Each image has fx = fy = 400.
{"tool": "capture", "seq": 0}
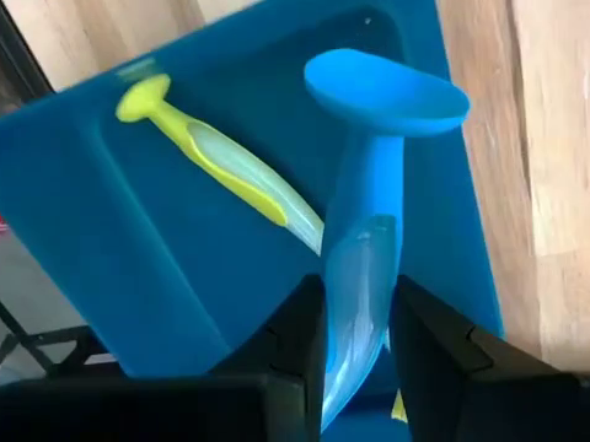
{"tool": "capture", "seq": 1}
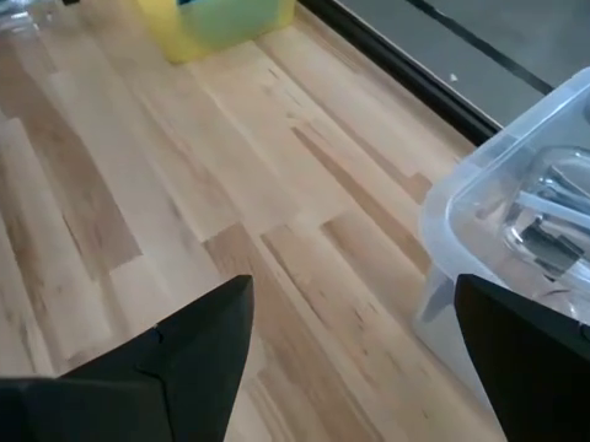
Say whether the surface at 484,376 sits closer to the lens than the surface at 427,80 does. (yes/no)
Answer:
yes
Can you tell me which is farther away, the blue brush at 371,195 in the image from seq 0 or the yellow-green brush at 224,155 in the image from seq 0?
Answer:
yellow-green brush
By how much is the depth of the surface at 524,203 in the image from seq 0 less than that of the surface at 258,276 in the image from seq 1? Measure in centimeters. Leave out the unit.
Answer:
12.8
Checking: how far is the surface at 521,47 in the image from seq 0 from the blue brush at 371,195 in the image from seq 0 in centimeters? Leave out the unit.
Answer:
13.2
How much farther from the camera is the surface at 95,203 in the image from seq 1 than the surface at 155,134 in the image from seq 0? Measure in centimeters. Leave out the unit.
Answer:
15.1
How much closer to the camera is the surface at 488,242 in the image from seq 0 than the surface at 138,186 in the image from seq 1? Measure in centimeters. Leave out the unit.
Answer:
16.8
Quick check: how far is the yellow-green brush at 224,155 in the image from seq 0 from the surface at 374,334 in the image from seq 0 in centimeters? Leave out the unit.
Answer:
12.4
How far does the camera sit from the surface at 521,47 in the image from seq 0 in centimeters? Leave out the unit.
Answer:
16.4
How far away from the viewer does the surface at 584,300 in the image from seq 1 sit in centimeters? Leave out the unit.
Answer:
23.9
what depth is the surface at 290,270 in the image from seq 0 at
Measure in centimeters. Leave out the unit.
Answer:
24.6
